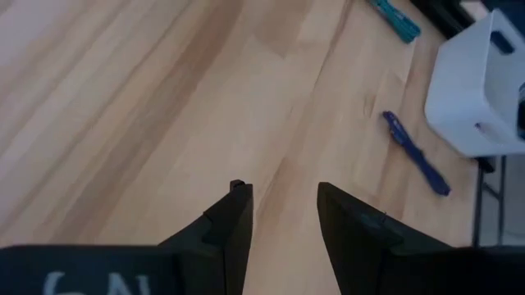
> Which way should the end effector shift to line up with the white bin @ (480, 82), left or right? Return JSON.
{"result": "right"}
> How far does the TCP still need to travel forward to reach the level of the white bin @ (480, 82)? [cm] Return JSON.
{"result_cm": 25.9}
> My hand camera: how far up or down to the white bin @ (480, 82) from my aim? [cm] Return JSON. Use signs: + is up.
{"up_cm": 2.2}
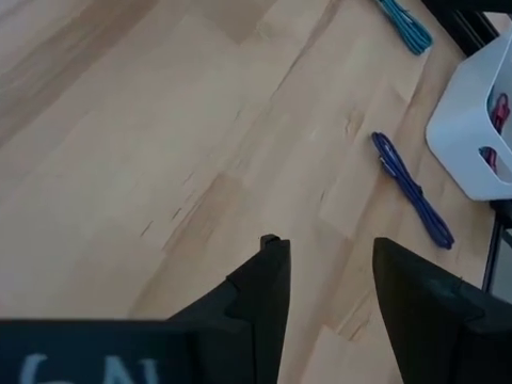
> Which way should the end effector shift to line up with the white bin @ (467, 112), left or right? Return JSON.
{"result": "right"}
> How far does the TCP still need to travel forward to reach the level of the white bin @ (467, 112)? [cm] Return JSON.
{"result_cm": 28.8}
> My hand camera: how far up or down to the white bin @ (467, 112) from my aim? [cm] Return JSON. Positive means up.
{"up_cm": 1.2}
